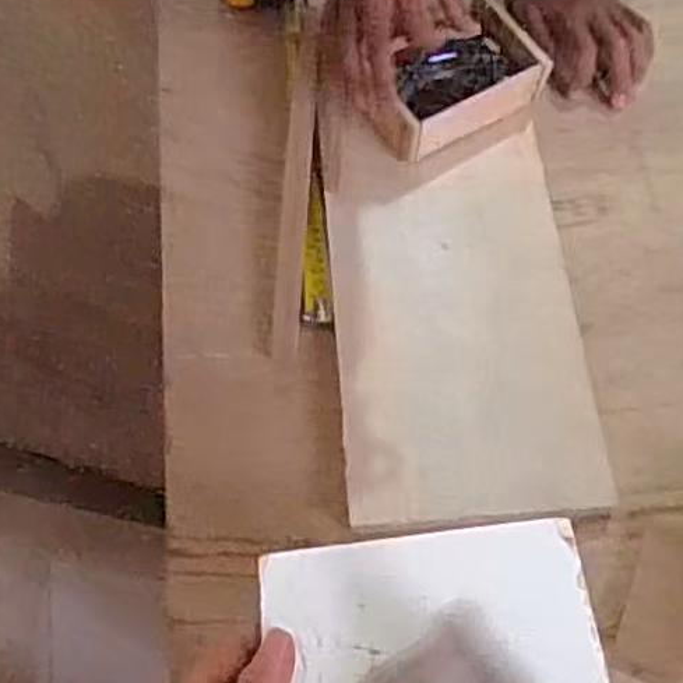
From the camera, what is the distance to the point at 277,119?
83.6cm

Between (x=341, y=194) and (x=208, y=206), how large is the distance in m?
0.114

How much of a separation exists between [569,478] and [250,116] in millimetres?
422

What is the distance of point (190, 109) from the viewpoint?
2.839ft

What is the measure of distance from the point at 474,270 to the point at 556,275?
67mm

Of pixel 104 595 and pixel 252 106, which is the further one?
pixel 104 595

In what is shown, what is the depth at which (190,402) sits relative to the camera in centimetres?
72.6

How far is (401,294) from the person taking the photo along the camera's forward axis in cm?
75.9

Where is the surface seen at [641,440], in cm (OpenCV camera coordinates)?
(22.7, 7.5, 71.8)

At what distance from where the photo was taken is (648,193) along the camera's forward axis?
2.745 ft

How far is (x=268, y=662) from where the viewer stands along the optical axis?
419 mm

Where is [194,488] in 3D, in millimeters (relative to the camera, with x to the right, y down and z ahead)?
(-110, 110, 701)

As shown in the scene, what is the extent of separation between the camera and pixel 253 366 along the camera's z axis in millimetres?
746

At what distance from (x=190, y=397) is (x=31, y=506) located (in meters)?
0.539

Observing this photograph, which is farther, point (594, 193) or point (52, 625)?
point (52, 625)

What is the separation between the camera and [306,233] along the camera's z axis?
79.3 centimetres

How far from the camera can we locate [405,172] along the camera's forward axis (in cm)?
81.4

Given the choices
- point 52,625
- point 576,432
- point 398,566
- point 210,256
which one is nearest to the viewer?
point 398,566

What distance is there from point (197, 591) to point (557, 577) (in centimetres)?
31.3

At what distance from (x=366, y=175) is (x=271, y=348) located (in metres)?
0.178

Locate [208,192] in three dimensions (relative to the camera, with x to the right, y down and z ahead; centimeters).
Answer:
(-11.5, -12.9, 81.1)

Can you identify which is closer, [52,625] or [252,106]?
[252,106]

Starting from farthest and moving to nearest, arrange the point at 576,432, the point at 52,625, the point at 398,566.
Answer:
the point at 52,625, the point at 576,432, the point at 398,566
